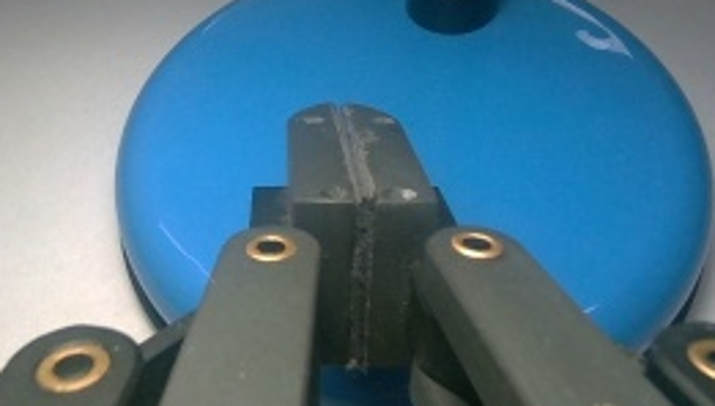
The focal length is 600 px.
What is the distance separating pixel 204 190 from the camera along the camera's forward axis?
4.94 inches

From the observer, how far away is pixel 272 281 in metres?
0.06

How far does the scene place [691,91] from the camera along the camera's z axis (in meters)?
0.18

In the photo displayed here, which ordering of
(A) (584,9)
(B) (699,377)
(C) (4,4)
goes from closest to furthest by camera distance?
(B) (699,377)
(A) (584,9)
(C) (4,4)

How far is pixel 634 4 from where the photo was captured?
0.653 feet

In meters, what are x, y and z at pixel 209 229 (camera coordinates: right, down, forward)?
(-0.030, 0.005, 0.120)

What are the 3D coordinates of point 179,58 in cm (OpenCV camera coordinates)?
(-4.7, -3.8, 15.0)

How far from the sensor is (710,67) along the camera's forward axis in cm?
18.2

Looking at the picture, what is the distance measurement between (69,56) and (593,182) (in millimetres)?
165

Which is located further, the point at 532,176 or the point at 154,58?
the point at 154,58

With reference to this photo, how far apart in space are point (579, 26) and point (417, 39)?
0.04 meters

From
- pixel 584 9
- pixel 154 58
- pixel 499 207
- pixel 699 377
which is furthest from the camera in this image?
pixel 154 58

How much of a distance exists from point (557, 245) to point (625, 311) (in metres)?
0.02

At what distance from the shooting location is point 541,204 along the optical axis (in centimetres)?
12.4

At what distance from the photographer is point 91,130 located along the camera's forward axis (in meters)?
0.17

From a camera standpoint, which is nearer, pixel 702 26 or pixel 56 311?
pixel 56 311

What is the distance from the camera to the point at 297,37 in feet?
0.50

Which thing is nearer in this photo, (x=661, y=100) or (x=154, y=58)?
(x=661, y=100)

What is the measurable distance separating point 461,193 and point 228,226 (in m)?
0.05

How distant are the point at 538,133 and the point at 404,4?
5.4 cm

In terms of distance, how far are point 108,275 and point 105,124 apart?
0.05 m

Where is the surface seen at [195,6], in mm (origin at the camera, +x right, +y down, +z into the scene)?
(-58, -70, 204)

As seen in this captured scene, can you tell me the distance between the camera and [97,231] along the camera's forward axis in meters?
0.15
